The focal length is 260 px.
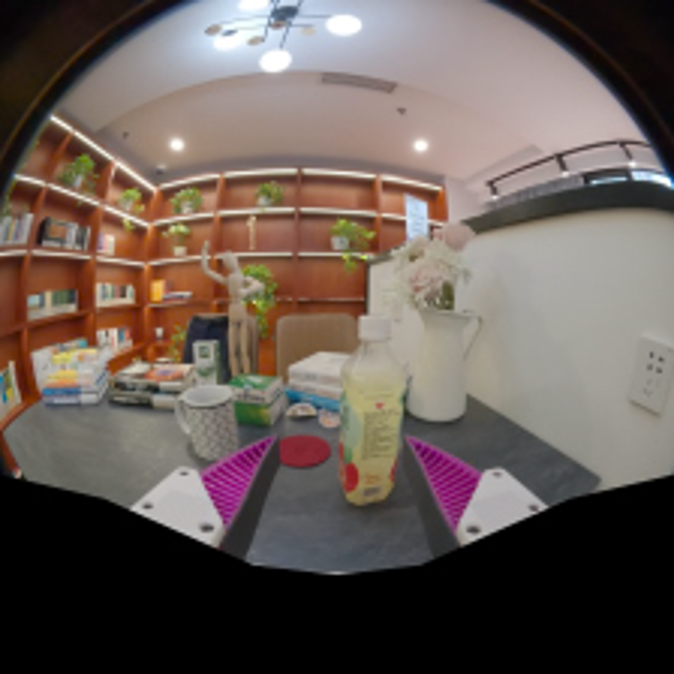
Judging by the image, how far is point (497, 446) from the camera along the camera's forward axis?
36.8cm

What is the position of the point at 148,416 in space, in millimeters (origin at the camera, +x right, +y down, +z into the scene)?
(-407, 174, 433)

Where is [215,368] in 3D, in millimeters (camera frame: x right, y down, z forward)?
(-302, 81, 590)

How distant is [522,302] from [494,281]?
10.1 centimetres

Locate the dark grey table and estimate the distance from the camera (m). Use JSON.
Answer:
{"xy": [332, 519], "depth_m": 0.246}

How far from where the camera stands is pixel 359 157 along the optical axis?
7.691 ft

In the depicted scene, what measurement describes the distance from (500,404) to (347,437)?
1.410 ft

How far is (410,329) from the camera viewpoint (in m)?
1.001

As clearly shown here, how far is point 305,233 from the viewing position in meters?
2.536

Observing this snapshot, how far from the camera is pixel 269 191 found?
89.13 inches

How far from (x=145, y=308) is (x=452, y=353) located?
2824 millimetres

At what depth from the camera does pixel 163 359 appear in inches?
92.31

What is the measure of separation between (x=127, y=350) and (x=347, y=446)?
2.607m

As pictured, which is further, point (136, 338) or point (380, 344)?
point (136, 338)

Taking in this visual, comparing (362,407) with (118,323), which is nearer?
(362,407)

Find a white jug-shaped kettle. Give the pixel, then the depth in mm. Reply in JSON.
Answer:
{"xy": [440, 353], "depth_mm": 471}

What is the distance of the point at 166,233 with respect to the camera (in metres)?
2.213

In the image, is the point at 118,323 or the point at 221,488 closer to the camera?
the point at 221,488

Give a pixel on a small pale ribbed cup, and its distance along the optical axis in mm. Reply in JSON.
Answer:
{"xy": [209, 416], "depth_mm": 325}

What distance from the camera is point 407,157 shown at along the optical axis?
90.21 inches

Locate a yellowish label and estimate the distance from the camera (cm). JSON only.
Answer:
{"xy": [374, 422], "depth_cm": 23.9}
